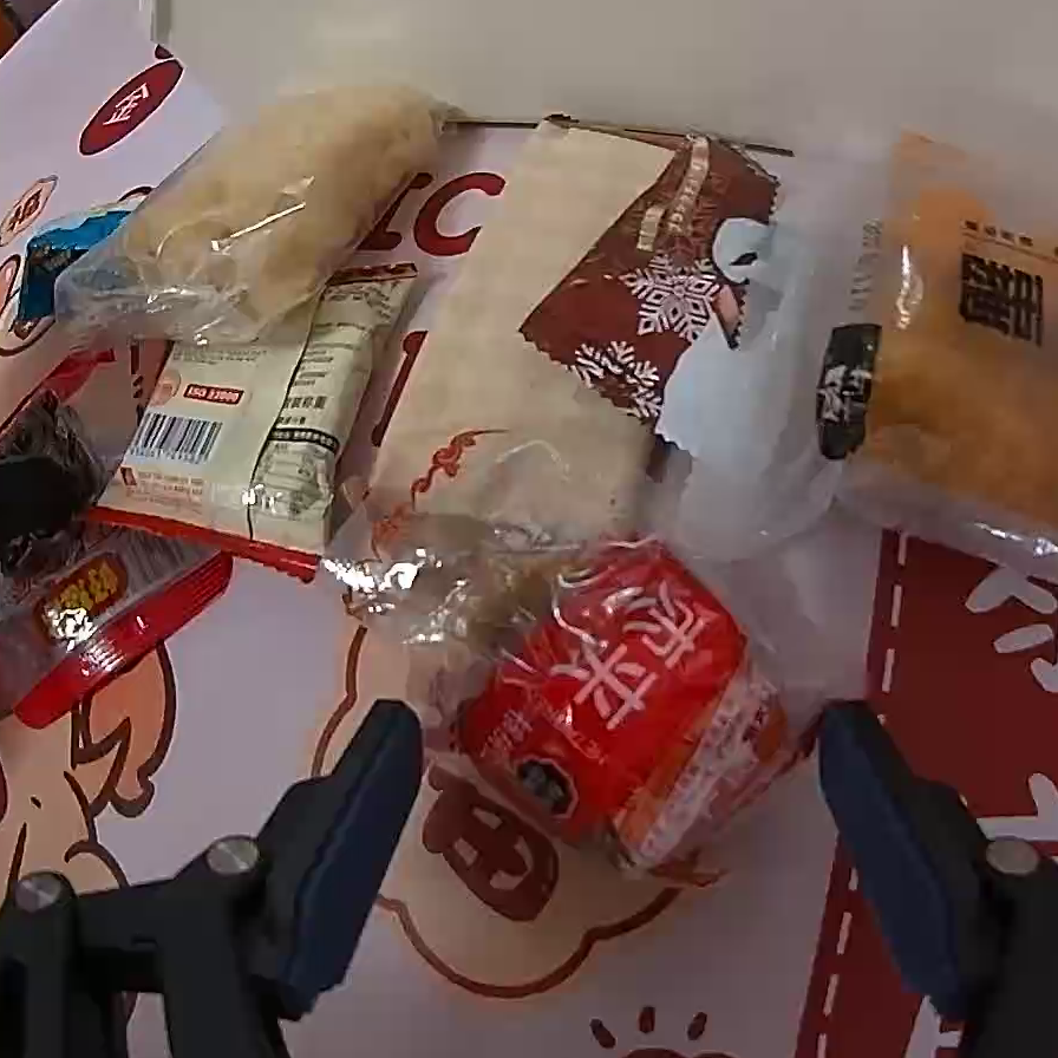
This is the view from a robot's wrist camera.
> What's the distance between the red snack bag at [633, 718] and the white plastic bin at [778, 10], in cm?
Approx. 15.1 cm
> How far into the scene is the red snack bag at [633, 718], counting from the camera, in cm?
Approx. 10.1 cm
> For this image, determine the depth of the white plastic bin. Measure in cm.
Approx. 13.1 cm
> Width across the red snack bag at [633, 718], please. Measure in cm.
Approx. 4.2 cm
